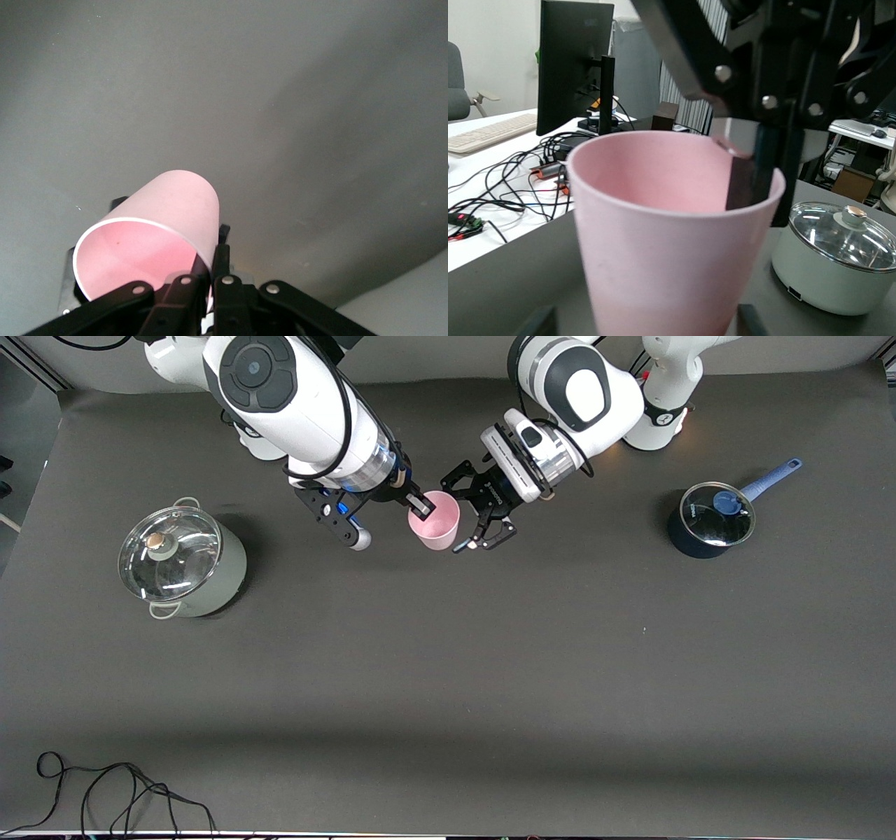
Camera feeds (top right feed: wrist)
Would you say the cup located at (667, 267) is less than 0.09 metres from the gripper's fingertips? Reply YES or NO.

YES

